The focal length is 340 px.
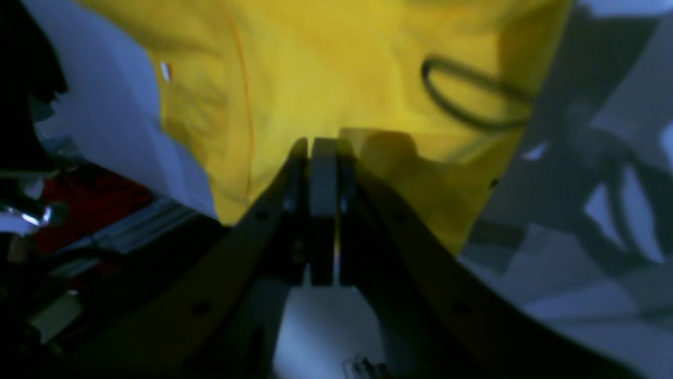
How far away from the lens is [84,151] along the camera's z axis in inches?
32.23

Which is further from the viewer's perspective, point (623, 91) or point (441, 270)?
point (623, 91)

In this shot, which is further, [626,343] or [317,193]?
[626,343]

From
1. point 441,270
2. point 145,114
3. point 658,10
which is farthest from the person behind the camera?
point 145,114

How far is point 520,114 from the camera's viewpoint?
0.111 metres

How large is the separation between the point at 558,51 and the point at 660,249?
0.077 m

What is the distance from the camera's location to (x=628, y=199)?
4.66 inches

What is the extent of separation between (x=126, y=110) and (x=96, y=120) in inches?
7.46

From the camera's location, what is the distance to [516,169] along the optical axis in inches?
5.49

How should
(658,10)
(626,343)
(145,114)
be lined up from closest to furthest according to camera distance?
1. (658,10)
2. (626,343)
3. (145,114)

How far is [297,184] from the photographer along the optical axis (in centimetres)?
9.6

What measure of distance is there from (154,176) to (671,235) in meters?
0.544

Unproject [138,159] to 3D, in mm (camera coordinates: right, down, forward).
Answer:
(-302, -45, 519)

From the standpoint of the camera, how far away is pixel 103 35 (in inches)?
14.47

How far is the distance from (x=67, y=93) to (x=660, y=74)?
81.2 cm

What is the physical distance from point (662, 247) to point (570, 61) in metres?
0.072

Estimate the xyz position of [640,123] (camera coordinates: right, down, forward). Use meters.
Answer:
(0.093, -0.020, 0.106)

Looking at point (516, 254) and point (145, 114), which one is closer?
point (516, 254)

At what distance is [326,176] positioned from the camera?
0.095 metres

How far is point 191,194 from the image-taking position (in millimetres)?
430

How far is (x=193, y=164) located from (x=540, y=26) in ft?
1.155

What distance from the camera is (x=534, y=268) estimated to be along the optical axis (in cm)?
15.6

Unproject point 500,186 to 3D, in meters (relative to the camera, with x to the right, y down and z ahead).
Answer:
(0.070, -0.001, 0.148)
